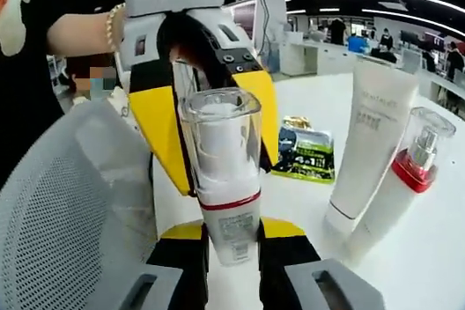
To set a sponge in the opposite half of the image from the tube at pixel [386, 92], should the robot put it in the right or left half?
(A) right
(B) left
B
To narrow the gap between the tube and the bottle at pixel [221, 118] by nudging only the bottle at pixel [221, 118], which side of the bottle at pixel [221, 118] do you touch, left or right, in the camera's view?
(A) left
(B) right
A
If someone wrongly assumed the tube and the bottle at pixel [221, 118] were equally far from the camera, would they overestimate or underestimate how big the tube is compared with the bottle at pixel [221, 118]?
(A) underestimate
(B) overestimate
A
